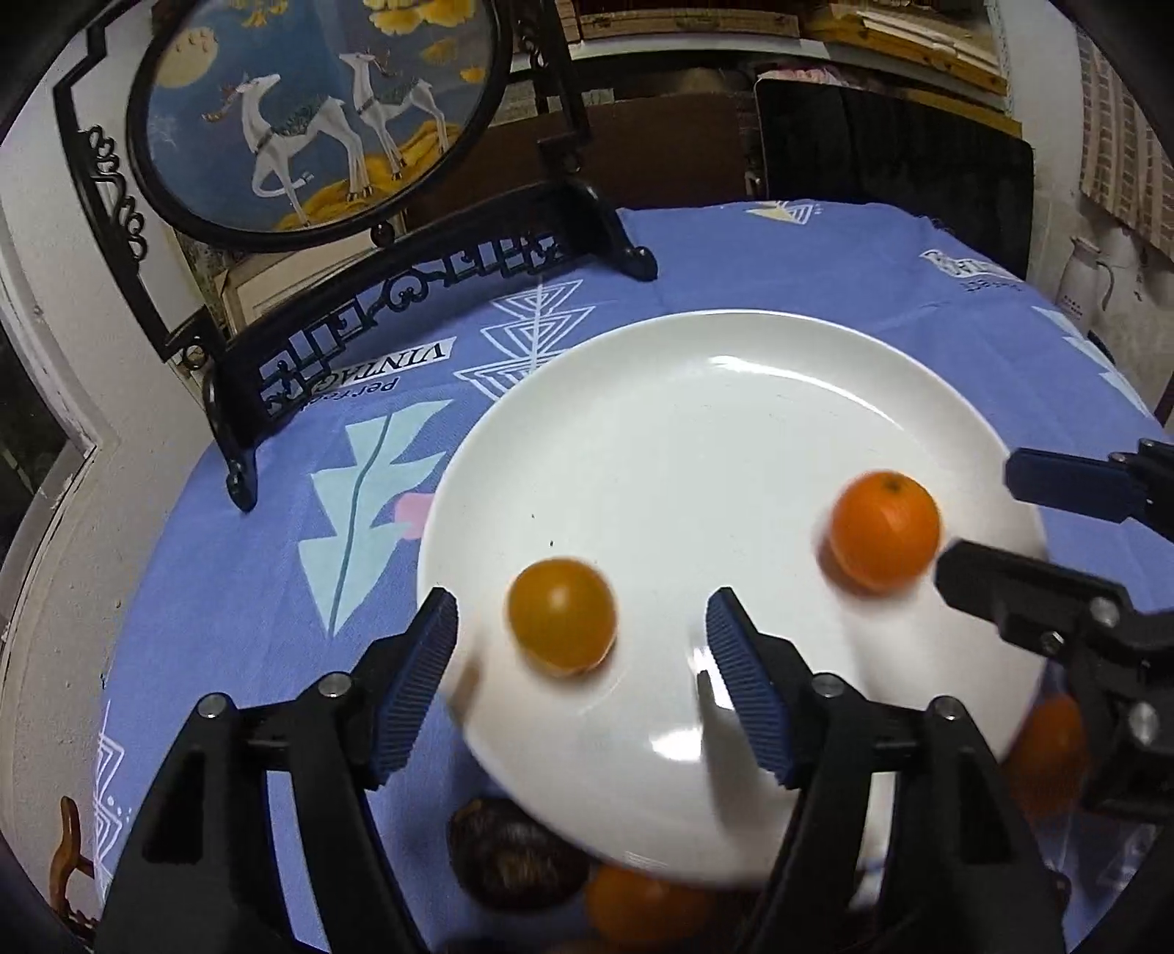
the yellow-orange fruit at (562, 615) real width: 3.3 centimetres
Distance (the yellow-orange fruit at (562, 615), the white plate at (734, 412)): 14.2 centimetres
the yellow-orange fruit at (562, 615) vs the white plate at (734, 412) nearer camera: the yellow-orange fruit
